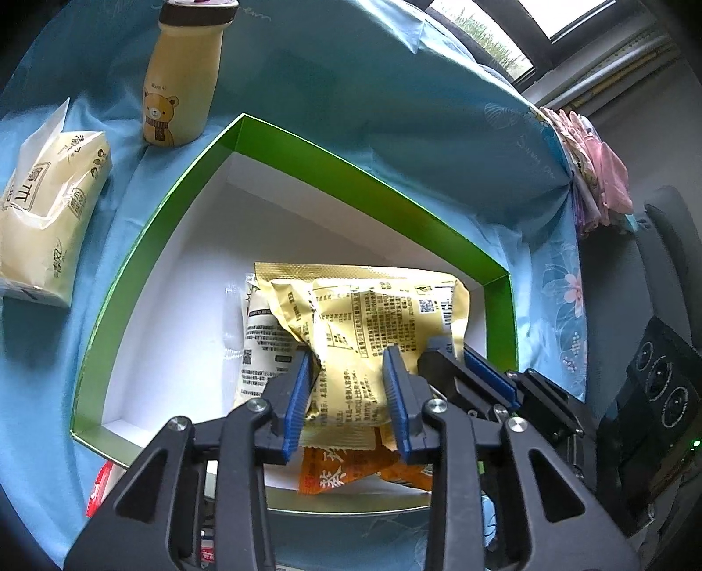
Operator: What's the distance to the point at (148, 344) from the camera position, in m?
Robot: 0.125 m
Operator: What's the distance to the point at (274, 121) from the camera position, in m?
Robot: 0.247 m
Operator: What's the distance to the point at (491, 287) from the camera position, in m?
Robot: 0.246 m
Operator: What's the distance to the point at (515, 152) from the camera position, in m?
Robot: 0.365 m
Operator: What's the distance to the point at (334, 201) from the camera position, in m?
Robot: 0.198 m
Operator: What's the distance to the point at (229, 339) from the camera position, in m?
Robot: 0.158 m
